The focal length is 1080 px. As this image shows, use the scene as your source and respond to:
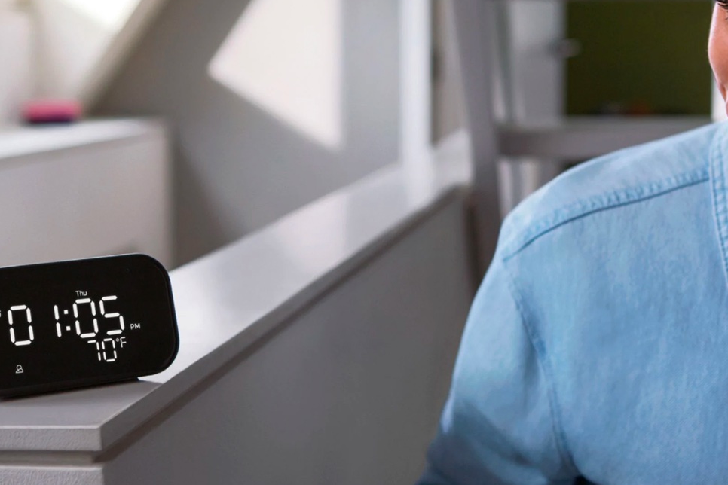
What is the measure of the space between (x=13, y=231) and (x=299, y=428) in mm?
1519

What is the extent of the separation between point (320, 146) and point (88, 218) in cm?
78

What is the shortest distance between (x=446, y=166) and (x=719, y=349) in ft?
5.06

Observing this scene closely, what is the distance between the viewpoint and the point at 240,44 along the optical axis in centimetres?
323

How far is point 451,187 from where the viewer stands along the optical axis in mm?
2007

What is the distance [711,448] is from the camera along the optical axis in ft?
2.80

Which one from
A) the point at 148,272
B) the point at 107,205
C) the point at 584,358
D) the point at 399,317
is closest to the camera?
the point at 148,272

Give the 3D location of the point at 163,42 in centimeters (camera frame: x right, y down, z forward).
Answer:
(-61, -61, 326)

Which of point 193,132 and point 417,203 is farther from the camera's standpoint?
point 193,132

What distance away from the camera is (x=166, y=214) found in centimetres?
329

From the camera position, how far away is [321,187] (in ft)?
10.6

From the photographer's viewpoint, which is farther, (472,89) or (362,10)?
(362,10)

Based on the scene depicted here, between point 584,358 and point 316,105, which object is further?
point 316,105

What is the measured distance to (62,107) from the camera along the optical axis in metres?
3.01

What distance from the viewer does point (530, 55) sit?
338 centimetres

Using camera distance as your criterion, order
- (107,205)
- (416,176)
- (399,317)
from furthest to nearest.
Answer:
(107,205) > (416,176) > (399,317)

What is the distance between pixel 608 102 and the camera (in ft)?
18.4

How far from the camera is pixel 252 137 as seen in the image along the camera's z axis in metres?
3.26

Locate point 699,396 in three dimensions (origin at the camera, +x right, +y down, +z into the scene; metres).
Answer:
(0.27, 0.12, 0.87)

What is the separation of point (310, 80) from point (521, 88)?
655 millimetres

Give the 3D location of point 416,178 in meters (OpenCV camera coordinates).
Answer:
(0.10, -0.13, 2.12)

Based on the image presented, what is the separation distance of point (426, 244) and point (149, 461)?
43.6 inches

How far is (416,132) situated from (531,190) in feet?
1.71
